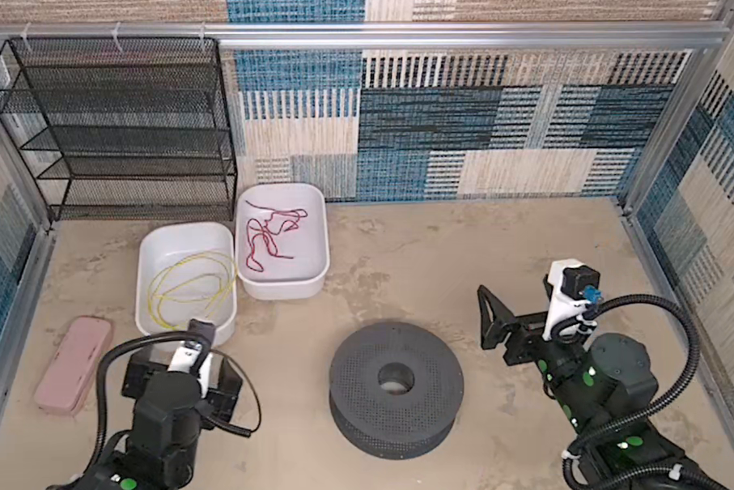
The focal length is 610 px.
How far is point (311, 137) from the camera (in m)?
1.159
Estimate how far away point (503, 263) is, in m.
1.152
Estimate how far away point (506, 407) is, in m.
0.958
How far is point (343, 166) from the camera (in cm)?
121.6
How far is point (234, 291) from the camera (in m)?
1.023
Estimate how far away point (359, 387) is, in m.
0.904
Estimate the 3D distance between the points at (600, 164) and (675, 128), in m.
0.142
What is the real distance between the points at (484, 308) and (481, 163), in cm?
53.0
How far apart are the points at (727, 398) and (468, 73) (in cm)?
69.0
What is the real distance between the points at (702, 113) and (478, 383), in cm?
61.5
